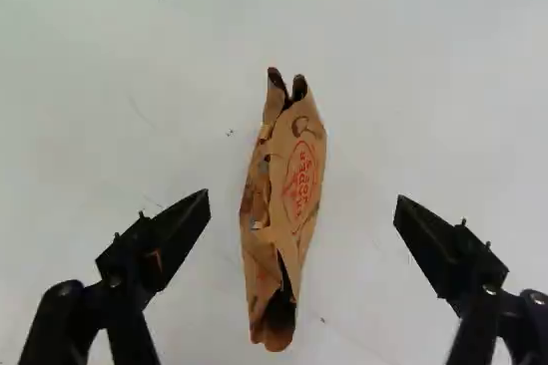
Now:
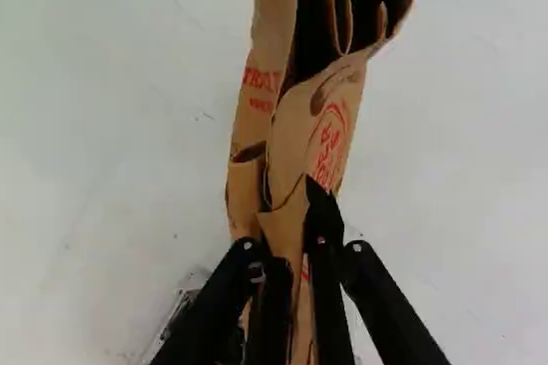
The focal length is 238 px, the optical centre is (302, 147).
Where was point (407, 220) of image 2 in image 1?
[369, 295]
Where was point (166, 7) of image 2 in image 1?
[125, 110]
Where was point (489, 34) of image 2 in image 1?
[407, 107]
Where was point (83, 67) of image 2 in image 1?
[43, 166]
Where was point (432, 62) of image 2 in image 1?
[362, 135]
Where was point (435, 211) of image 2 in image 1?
[397, 281]
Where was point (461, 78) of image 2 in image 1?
[391, 146]
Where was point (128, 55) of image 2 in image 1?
[86, 153]
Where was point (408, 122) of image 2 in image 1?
[351, 190]
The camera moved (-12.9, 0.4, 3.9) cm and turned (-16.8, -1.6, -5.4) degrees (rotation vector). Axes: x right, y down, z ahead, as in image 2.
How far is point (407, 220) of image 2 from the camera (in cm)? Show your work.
Match in image 1: (369, 295)
Lens distortion: small
Without the rotation = (369, 295) rotated by (16.8, 1.6, 5.4) degrees = (358, 217)
Disparity in x = 358 − 407 = -49 px
Pixels from centre = 358 − 302 = 56 px
Depth = (focal length × move right − pixels from centre × move ahead) ÷ disparity = (238 × (-12.9) − 56 × 3.9) ÷ (-49) = (-3070.2 − 218.4) ÷ (-49) = -3288.6 ÷ (-49) = 67.1 cm
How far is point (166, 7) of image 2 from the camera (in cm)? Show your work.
Match in image 1: (125, 110)
Lens distortion: small
Without the rotation = (125, 110) rotated by (16.8, 1.6, 5.4) degrees = (125, 16)
Disparity in x = 125 − 166 = -41 px
Pixels from centre = 125 − 302 = -177 px
Depth = (focal length × move right − pixels from centre × move ahead) ÷ disparity = (238 × (-12.9) − (-177) × 3.9) ÷ (-41) = (-3070.2 − (-690.3)) ÷ (-41) = -2379.9 ÷ (-41) = 58.0 cm
